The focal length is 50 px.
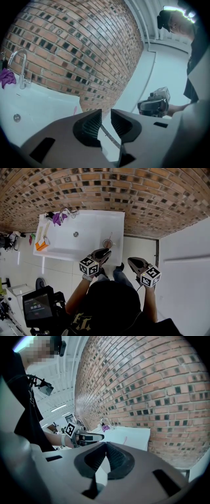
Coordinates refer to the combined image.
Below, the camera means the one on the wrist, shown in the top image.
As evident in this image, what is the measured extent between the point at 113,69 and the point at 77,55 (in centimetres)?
44.2

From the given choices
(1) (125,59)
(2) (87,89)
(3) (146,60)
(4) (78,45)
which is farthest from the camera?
(3) (146,60)

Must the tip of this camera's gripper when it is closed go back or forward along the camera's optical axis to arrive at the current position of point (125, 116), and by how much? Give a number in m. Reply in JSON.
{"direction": "back", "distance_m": 0.040}

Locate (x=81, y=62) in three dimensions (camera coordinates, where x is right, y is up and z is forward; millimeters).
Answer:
(-205, 187, 369)

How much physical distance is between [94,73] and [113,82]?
0.342 metres

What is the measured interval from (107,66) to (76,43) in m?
0.371

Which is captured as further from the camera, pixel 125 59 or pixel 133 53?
pixel 133 53

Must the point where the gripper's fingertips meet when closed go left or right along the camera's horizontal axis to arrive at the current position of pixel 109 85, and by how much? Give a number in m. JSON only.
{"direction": "right", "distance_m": 0.035}

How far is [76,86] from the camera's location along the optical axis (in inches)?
16.60

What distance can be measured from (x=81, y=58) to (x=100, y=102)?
24.96 inches

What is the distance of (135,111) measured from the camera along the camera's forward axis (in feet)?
2.656

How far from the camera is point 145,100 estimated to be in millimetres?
202

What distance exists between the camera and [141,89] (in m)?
0.868

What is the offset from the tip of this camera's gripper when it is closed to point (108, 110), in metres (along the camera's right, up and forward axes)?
(0.044, -0.519, 0.926)

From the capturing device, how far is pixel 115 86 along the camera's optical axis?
2.701ft

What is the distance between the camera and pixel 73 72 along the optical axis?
0.364 m

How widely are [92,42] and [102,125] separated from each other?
5.279ft

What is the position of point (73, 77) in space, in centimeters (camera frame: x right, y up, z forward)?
(-28.1, 6.2, 37.3)

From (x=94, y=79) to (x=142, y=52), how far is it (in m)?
1.482

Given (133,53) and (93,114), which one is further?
(133,53)

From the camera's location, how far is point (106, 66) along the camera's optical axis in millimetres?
545

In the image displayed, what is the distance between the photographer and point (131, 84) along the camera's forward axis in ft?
3.340

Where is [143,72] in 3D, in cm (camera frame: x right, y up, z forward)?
(82.4, 27.7, 92.4)

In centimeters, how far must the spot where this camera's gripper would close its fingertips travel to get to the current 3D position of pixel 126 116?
4.7

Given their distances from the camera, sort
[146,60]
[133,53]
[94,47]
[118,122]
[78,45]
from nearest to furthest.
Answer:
[118,122], [78,45], [94,47], [133,53], [146,60]

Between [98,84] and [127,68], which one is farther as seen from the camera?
[127,68]

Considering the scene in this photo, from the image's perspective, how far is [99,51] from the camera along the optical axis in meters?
0.423
